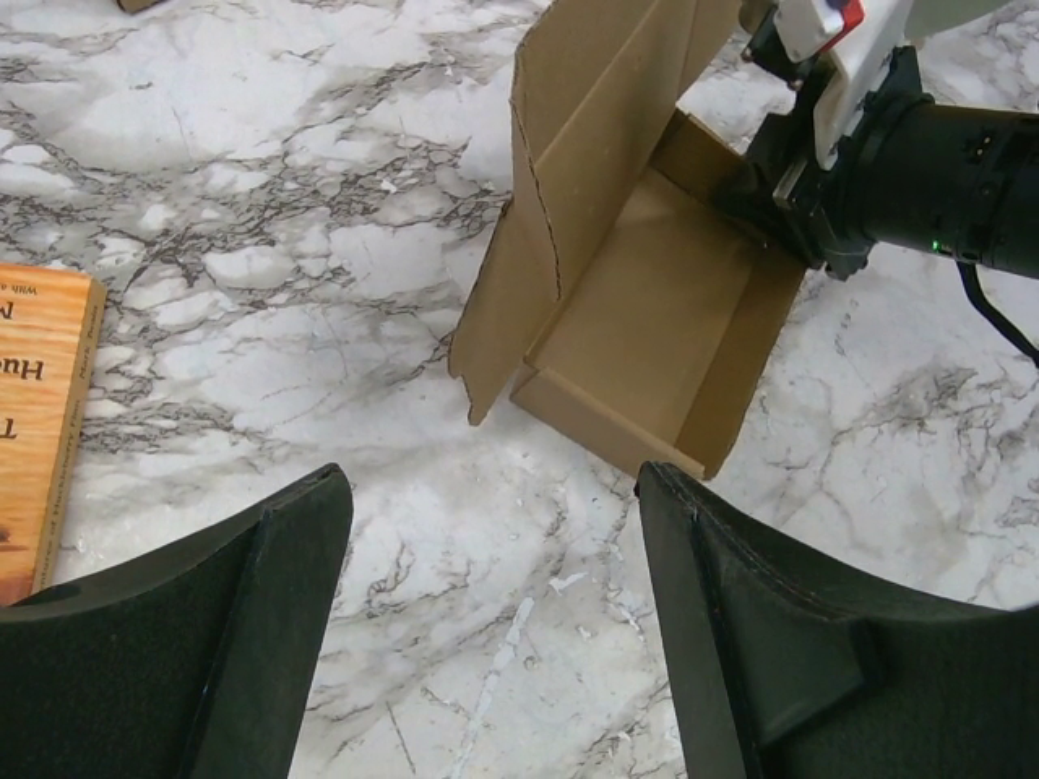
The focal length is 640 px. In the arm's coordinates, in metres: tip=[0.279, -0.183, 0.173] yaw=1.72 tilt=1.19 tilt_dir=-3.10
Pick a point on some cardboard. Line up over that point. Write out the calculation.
Cardboard: at (633, 312)
Going straight down, the gripper lands at: (418, 535)
Error right in the picture ≈ 0.115 m
Error up in the picture ≈ 0.125 m
Picture right, in the arm's axes = (cos(yaw), sin(yaw)) = (cos(1.72), sin(1.72)) = (-0.149, 0.989)
Picture up, in the arm's axes = (-sin(yaw), cos(yaw)) = (-0.989, -0.149)
Move = error right · picture right + error up · picture up = 0.115 · (-0.149, 0.989) + 0.125 · (-0.989, -0.149) = (-0.141, 0.095) m
New position = tip + move = (0.279, -0.183) + (-0.141, 0.095) = (0.138, -0.088) m
Distance to move = √((-0.141)² + 0.095²) = 0.170 m
Lined up to begin with (within 0.02 m)? 0.170 ≥ 0.02, so no
